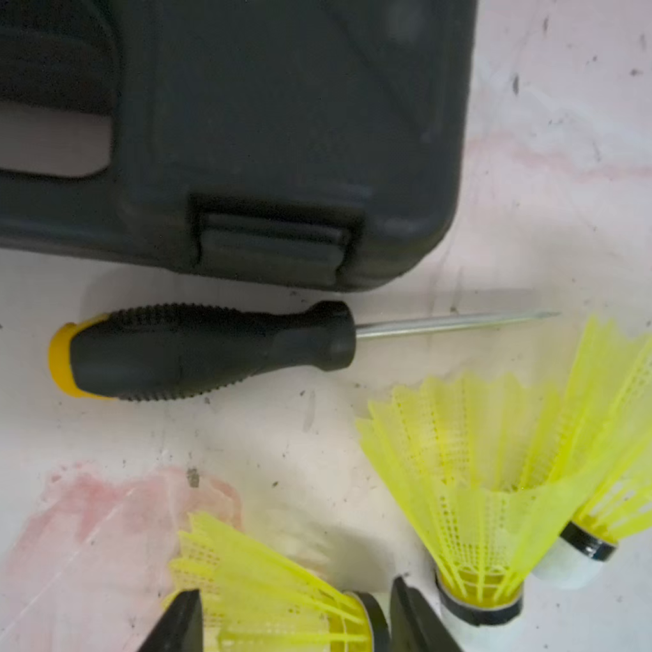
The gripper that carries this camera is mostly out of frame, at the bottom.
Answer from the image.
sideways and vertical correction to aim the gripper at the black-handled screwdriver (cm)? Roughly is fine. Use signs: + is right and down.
(-3, -4)
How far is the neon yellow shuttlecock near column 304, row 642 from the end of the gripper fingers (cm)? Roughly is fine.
3
